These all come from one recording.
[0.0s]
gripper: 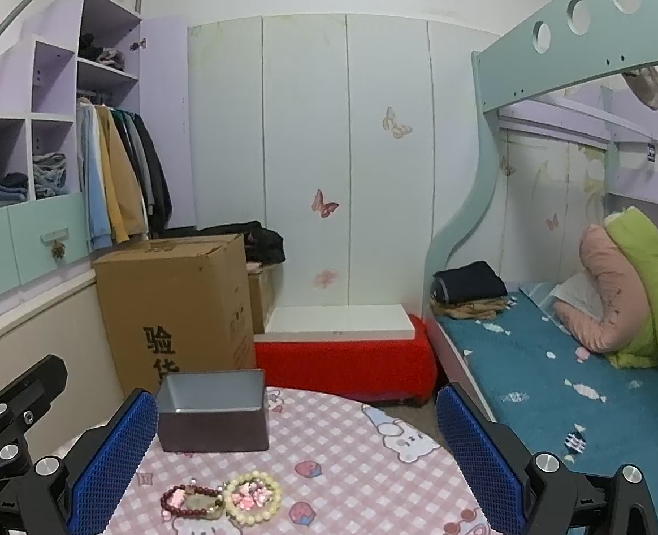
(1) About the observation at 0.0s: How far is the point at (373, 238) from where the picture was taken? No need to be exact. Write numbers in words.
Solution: One hundred sixty-nine centimetres
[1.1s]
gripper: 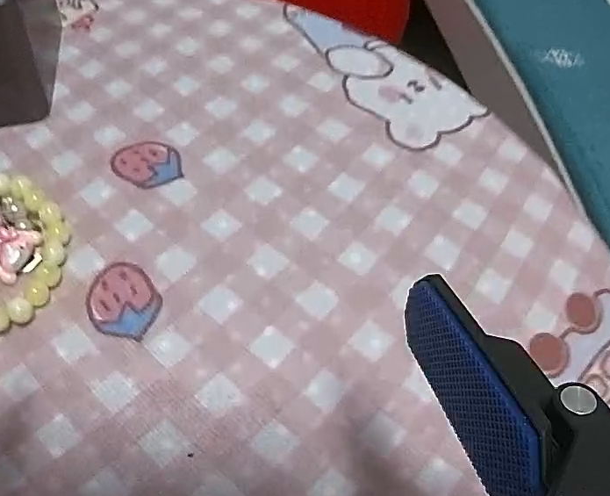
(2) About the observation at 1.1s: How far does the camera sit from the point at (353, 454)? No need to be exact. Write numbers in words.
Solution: Seventeen centimetres
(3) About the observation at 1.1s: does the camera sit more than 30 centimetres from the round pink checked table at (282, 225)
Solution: No
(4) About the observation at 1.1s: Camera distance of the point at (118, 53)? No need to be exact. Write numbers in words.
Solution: Twenty-seven centimetres
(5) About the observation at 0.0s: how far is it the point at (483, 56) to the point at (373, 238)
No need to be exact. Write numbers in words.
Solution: One hundred eight centimetres
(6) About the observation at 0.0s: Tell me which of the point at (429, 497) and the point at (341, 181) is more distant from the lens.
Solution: The point at (341, 181)
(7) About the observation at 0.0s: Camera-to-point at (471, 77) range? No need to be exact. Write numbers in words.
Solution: One hundred forty-six centimetres
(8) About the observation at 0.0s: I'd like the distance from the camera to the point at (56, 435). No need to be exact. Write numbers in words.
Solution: Seventy centimetres
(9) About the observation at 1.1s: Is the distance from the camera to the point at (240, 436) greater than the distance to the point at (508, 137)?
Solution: No
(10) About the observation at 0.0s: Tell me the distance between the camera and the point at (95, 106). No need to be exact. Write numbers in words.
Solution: One hundred three centimetres
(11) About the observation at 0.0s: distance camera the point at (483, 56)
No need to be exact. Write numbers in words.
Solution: One hundred thirty-two centimetres
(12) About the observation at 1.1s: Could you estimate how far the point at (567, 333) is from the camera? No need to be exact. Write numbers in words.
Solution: Nineteen centimetres
